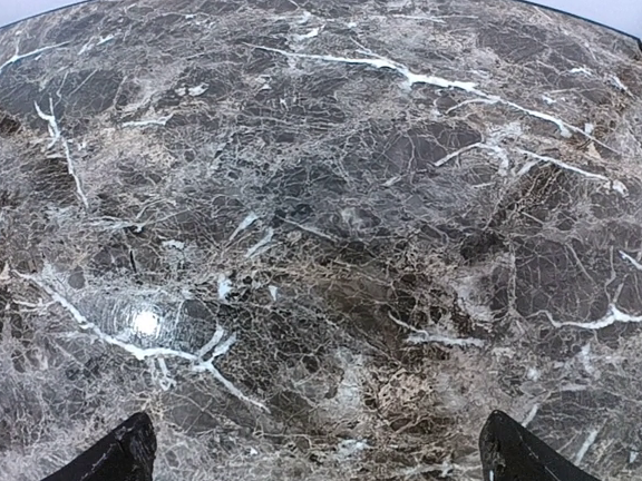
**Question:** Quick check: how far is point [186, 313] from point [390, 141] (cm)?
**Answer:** Around 17.6 centimeters.

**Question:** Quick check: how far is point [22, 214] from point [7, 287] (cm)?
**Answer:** Around 6.4 centimeters.

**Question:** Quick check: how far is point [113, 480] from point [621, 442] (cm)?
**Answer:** Around 28.6 centimeters.

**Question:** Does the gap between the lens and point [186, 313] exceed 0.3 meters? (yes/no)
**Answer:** No.

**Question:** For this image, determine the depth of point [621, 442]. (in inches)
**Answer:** Around 7.0 inches.

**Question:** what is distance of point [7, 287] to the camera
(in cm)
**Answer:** Around 23.3 centimeters.

